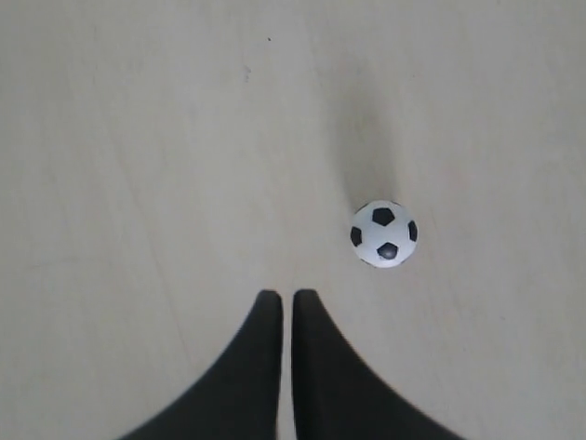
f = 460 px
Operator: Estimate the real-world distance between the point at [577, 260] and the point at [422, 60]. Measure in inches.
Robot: 5.3
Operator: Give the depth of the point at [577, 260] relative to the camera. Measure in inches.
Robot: 9.8
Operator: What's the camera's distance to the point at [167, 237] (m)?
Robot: 0.269
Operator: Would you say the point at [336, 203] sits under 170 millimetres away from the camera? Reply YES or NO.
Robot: NO
